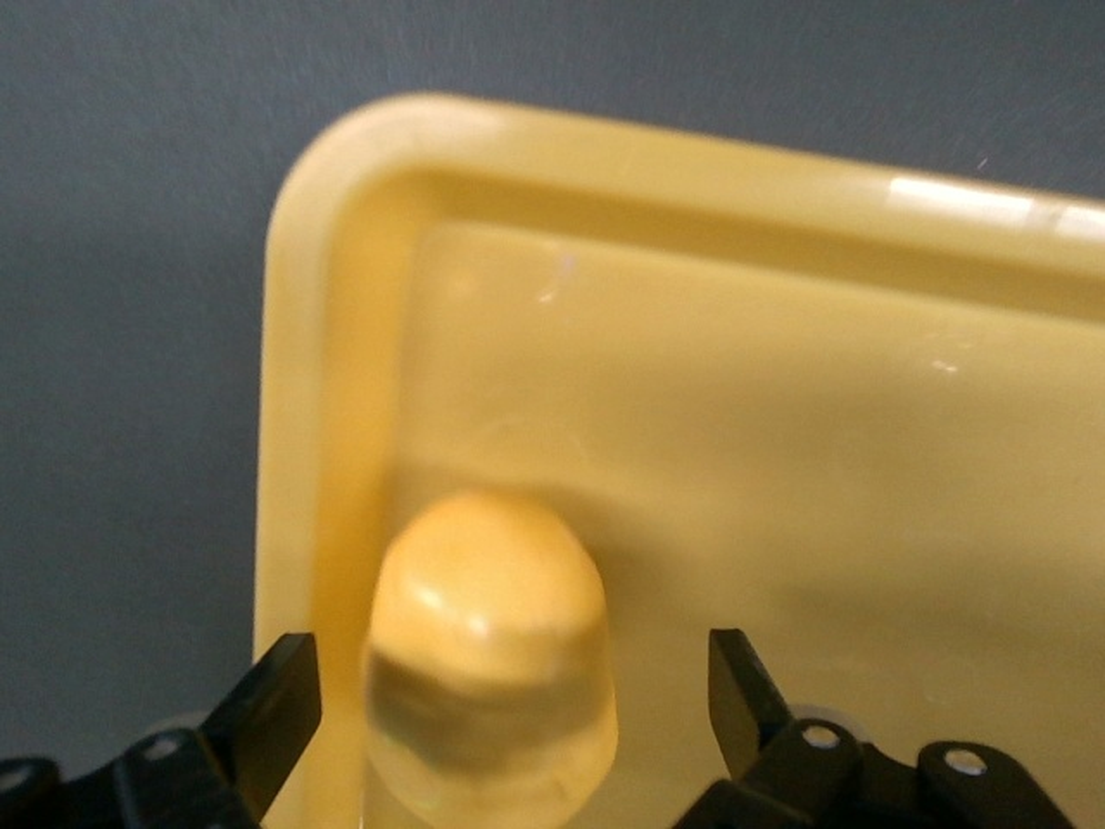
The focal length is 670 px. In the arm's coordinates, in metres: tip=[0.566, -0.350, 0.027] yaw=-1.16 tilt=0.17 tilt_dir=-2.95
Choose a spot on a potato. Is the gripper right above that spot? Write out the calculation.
Potato: at (489, 648)
Going straight down, the gripper lands at: (515, 674)
Gap right in the image ≈ -0.003 m
Gap up in the image ≈ 0.021 m
Image right, in the arm's axes = (cos(yaw), sin(yaw)) = (cos(-1.16), sin(-1.16)) = (0.399, -0.917)
Image up, in the arm's axes = (-sin(yaw), cos(yaw)) = (0.917, 0.399)
Move = gap right * image right + gap up * image up = -0.003 * (0.399, -0.917) + 0.021 * (0.917, 0.399) = (0.018, 0.011) m
Goal = tip + move = (0.566, -0.350) + (0.018, 0.011) = (0.584, -0.339) m
Distance to move = sqrt(0.018^2 + 0.011^2) = 0.021 m
Lined up (within 0.02 m)? 0.021 >= 0.02, so no
